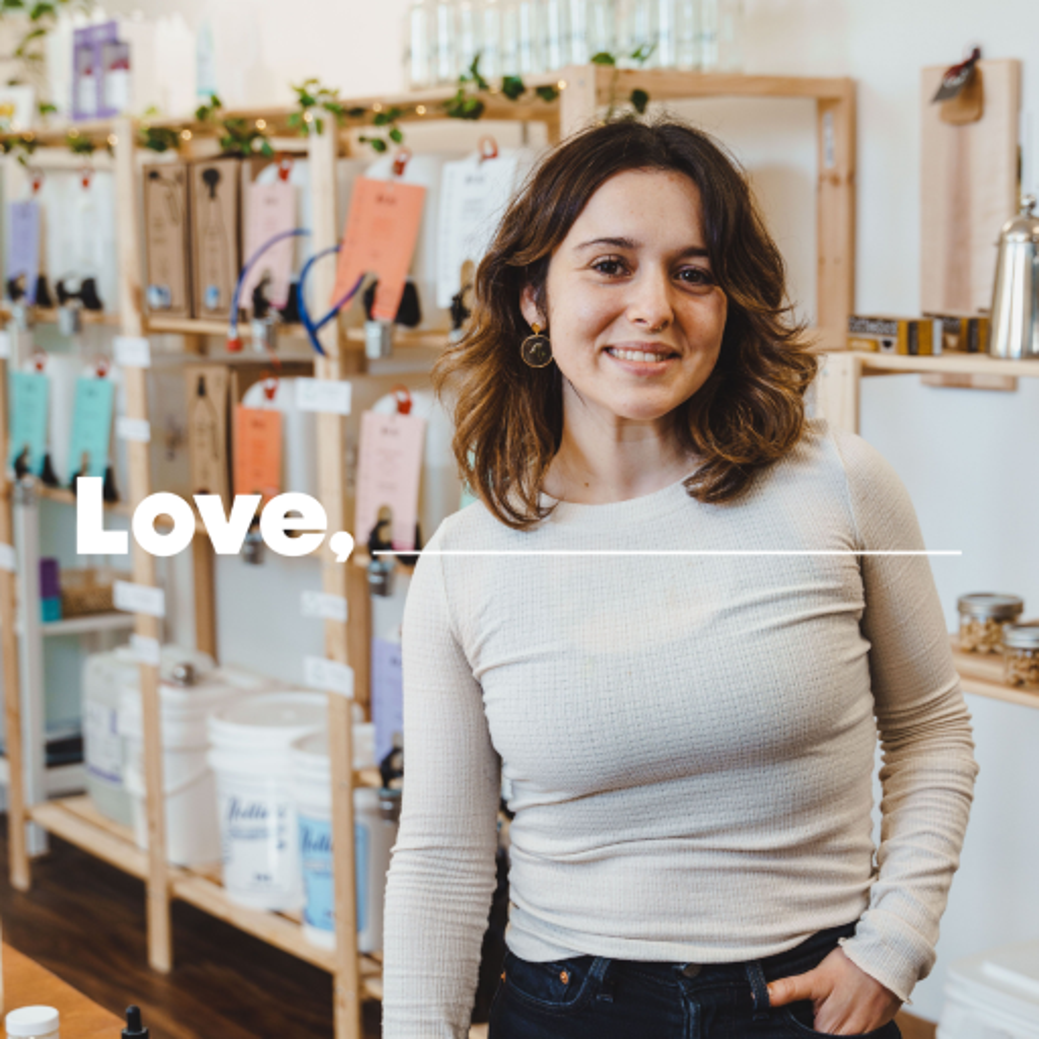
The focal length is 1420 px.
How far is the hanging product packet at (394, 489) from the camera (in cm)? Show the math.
Edge pixels: (409, 415), (397, 549)
True size ≈ 22.6 cm
Size in pixels = √((409 − 397)² + (549 − 415)²) = 135 px
Distance from the camera = focal length × true size / size in pixels = 1420 × 22.6 / 135 = 237.7 cm
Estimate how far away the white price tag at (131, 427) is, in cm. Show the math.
Edge pixels: (116, 428), (150, 428)
True size ≈ 7.0 cm
Size in pixels = 150 − 116 = 34 px
Distance from the camera = focal length × true size / size in pixels = 1420 × 7.0 / 34 = 292.4 cm
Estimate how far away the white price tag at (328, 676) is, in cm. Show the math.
Edge pixels: (302, 667), (353, 683)
True size ≈ 9.2 cm
Size in pixels = √((353 − 302)² + (683 − 667)²) = 53 px
Distance from the camera = focal length × true size / size in pixels = 1420 × 9.2 / 53 = 246.5 cm
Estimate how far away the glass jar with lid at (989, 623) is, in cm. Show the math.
Edge pixels: (957, 607), (1023, 607)
True size ≈ 9.1 cm
Size in pixels = 1023 − 957 = 66 px
Distance from the camera = focal length × true size / size in pixels = 1420 × 9.1 / 66 = 195.8 cm
